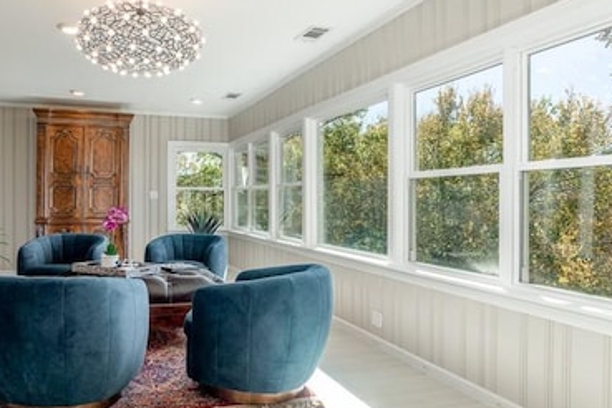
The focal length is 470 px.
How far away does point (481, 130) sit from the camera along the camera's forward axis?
124 inches

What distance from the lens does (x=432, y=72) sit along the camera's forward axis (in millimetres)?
3356

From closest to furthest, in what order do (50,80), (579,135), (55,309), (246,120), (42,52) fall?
(55,309) → (579,135) → (42,52) → (50,80) → (246,120)

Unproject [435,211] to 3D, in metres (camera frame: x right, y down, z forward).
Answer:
(0.88, 0.05, 3.52)

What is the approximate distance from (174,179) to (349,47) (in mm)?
4080

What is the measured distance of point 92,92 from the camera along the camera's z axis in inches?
228

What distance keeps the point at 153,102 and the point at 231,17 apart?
3.29 metres

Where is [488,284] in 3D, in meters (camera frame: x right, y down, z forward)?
(1.04, 0.48, 3.01)

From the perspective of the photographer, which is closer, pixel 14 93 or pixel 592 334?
pixel 592 334

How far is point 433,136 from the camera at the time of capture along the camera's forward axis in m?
3.55

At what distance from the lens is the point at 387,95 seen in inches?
151

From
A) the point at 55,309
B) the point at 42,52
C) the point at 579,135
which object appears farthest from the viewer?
the point at 42,52

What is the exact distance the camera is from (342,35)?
4.17 m

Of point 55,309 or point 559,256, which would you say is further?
point 559,256

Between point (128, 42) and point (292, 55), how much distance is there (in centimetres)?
224

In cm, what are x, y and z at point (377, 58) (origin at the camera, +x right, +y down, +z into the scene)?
(54, -118, 393)

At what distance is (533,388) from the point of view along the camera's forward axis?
2.71m

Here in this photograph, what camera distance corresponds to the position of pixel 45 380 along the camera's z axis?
216 centimetres

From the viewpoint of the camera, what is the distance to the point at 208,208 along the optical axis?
7.59 m

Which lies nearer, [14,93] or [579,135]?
[579,135]

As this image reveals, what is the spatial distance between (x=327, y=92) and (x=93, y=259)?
2995 mm

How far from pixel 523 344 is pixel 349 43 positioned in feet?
9.15

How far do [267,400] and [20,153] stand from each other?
5.72 metres
